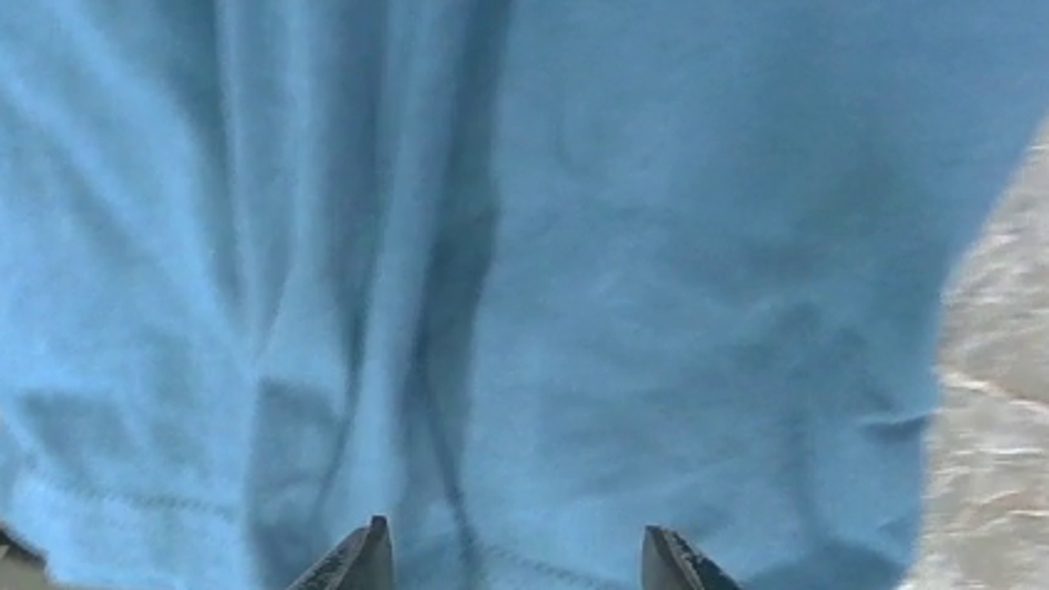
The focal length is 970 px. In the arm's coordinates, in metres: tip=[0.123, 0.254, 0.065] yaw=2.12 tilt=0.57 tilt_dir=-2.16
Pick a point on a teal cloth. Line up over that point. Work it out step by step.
Teal cloth: at (509, 187)
Going straight down, the gripper lands at: (578, 441)
Offset right in the image: about -0.012 m
Offset up in the image: about 0.049 m
Image right, in the arm's axes = (cos(yaw), sin(yaw)) = (cos(2.12), sin(2.12)) = (-0.522, 0.853)
Image up, in the arm's axes = (-sin(yaw), cos(yaw)) = (-0.853, -0.522)
Move = offset right * image right + offset up * image up = -0.012 * (-0.522, 0.853) + 0.049 * (-0.853, -0.522) = (-0.036, -0.036) m
Target = tip + move = (0.123, 0.254) + (-0.036, -0.036) = (0.087, 0.218) m
Length of the move = sqrt((-0.036)^2 + (-0.036)^2) = 0.051 m
Lined up already (within 0.02 m)? 0.051 >= 0.02, so no
